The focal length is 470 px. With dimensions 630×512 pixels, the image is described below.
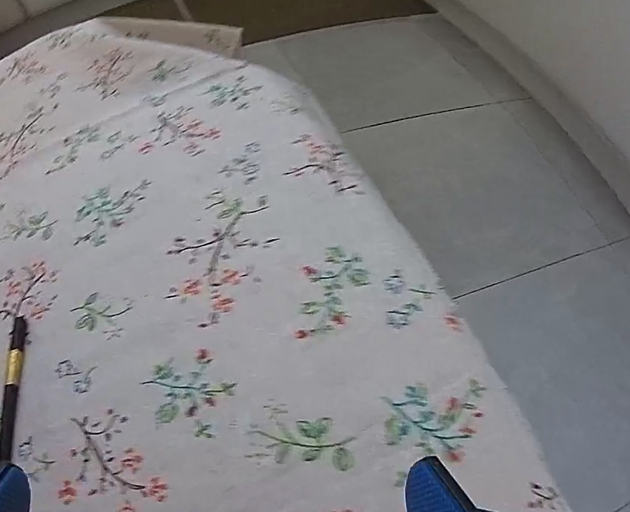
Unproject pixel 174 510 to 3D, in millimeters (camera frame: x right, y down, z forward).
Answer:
(-57, 108, 172)

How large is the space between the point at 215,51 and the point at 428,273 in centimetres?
38.6

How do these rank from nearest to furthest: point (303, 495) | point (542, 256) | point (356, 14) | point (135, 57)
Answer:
1. point (303, 495)
2. point (135, 57)
3. point (542, 256)
4. point (356, 14)

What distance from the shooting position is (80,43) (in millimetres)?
371

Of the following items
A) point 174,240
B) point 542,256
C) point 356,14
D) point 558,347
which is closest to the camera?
point 174,240

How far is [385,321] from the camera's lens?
0.221 metres

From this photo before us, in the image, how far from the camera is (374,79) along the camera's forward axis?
2.500ft

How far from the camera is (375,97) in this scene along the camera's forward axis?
73.1cm

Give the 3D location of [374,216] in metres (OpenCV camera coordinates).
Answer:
(0.033, -0.022, 0.256)

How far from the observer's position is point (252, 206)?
0.862 feet

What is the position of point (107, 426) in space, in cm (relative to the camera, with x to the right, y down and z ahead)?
(-9.6, 7.8, 19.3)

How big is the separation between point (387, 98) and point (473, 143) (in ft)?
0.511

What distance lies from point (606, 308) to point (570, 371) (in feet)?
0.367

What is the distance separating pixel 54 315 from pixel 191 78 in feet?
0.694

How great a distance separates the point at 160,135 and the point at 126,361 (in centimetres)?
16.4

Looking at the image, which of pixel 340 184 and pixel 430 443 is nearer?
pixel 430 443

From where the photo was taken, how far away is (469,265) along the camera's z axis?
0.552 m

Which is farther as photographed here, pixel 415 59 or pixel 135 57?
pixel 415 59

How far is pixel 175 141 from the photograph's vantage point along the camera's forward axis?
0.298 meters

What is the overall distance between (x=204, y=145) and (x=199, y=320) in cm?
12.7

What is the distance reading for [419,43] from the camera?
2.736ft

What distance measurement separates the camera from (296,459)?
0.609 ft

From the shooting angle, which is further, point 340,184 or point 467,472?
point 340,184
